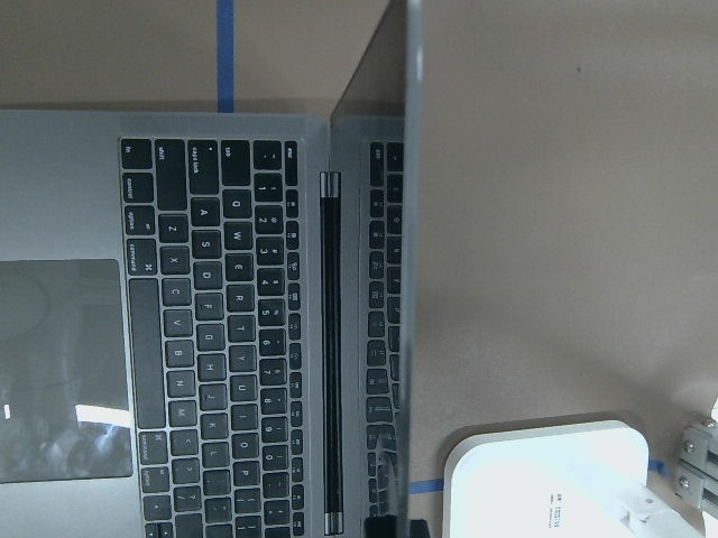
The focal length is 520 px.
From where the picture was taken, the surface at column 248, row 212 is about 12.8 inches away.
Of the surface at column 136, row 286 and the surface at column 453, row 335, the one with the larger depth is the surface at column 453, row 335.
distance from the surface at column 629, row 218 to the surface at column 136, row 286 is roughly 13.8 inches
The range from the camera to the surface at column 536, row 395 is 15.4 inches.
